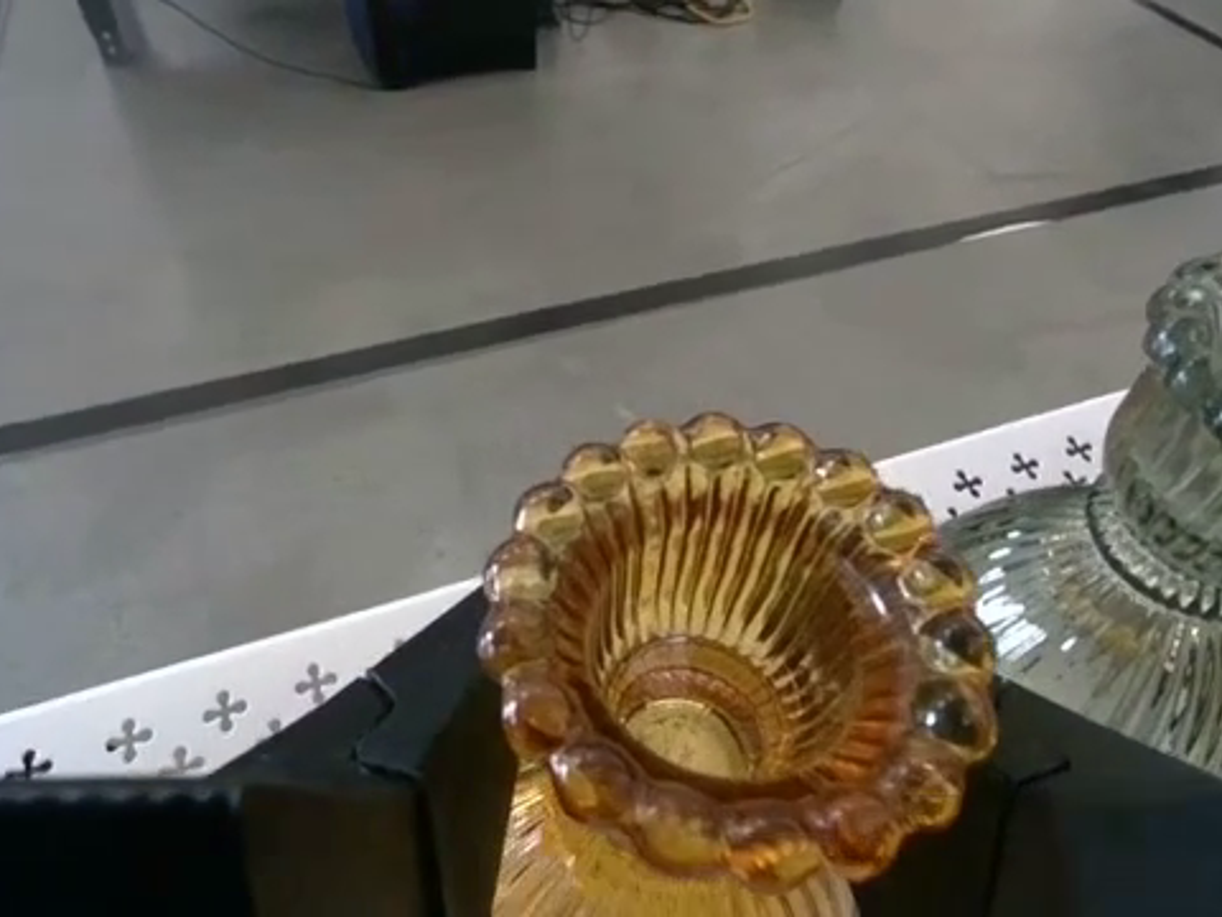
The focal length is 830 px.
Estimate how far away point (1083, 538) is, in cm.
12.9
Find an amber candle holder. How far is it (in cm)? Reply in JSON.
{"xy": [737, 648], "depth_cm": 9.5}
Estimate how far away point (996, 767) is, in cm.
6.2
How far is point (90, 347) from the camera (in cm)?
158.8
